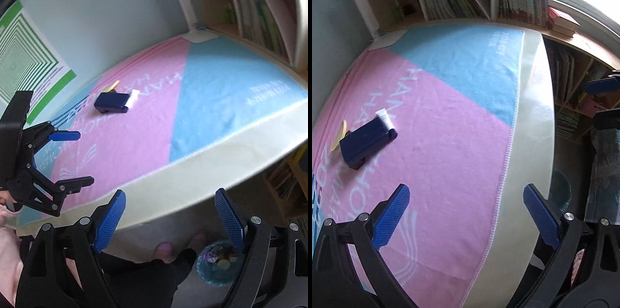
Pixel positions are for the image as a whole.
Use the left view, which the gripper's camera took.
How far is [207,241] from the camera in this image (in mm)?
726

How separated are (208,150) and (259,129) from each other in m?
0.098

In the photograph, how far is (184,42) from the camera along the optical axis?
44.6cm

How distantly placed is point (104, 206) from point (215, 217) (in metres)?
0.869

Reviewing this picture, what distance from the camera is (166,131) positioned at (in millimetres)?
272

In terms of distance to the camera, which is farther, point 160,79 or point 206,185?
point 160,79

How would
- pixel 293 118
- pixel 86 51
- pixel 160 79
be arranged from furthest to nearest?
pixel 86 51
pixel 160 79
pixel 293 118

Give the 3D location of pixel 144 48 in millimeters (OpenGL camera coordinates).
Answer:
(-60, 513, -573)

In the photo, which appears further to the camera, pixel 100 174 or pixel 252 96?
pixel 100 174

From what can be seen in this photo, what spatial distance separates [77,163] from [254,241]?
398mm

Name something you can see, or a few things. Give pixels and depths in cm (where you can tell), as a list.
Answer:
- blue-lined bin (218, 265): 54.2 cm
- green striped poster (19, 61)

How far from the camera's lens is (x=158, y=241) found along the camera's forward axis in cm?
84.0

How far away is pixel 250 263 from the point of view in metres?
0.038

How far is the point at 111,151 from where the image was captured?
0.312 metres

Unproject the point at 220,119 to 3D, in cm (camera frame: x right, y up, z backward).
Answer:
(11.6, 6.1, -23.4)

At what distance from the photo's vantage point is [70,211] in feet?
0.946

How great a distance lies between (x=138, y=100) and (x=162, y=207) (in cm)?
26.5

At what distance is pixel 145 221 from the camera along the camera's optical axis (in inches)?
8.58
